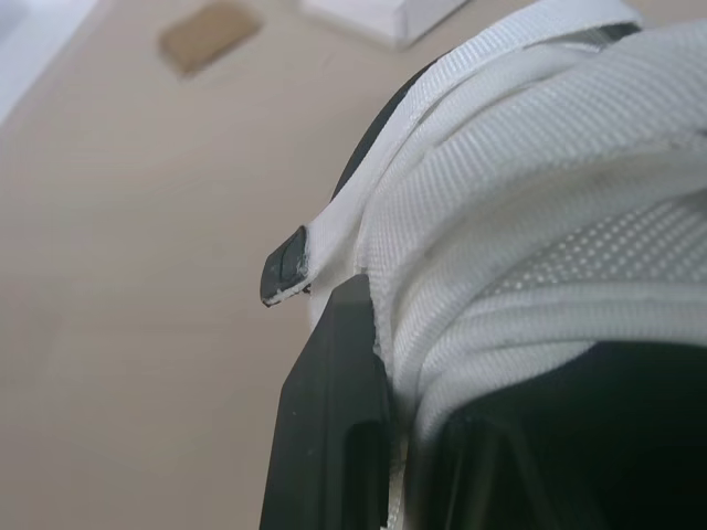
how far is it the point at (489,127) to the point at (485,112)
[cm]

0.4 cm

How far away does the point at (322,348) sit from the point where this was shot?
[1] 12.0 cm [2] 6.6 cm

[2] 6.6 cm

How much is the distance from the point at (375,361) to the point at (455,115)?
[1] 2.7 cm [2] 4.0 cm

[2] 4.0 cm

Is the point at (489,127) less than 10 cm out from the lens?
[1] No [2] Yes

[2] Yes

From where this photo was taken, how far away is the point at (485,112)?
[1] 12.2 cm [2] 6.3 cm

[2] 6.3 cm

